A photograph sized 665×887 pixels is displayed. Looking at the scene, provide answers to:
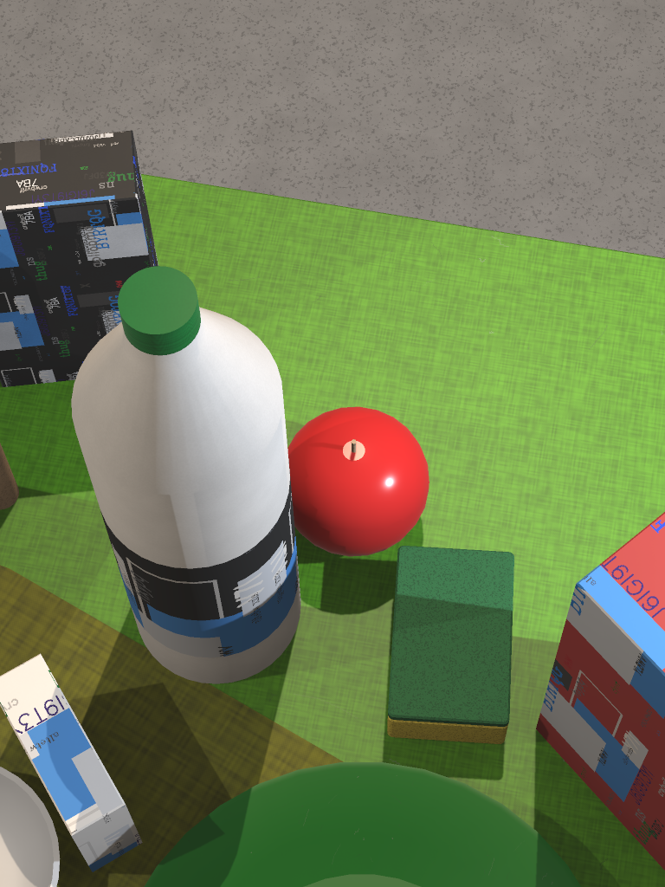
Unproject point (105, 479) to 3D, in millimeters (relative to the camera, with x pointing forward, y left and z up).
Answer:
(738, 94, -15)

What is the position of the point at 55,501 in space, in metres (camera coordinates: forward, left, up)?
(0.982, 0.151, -0.032)

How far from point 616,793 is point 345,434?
0.22m

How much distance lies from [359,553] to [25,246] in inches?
9.09

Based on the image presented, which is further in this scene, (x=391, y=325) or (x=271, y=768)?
(x=391, y=325)

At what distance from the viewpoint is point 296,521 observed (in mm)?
928

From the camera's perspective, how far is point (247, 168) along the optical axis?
7.092 ft

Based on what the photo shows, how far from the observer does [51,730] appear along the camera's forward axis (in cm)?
84.7

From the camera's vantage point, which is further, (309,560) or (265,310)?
(265,310)

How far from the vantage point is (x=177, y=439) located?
70.9 cm

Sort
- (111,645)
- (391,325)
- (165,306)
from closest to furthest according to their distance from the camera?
(165,306) < (111,645) < (391,325)

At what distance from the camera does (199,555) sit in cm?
78.2

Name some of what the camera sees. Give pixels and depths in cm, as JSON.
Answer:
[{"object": "sponge", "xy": [451, 644], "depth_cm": 90.3}]

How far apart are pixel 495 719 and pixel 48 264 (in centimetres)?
31.9

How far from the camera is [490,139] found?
217.5 cm

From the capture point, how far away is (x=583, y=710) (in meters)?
0.84

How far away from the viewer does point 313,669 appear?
93.6 centimetres

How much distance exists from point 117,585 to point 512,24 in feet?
4.82
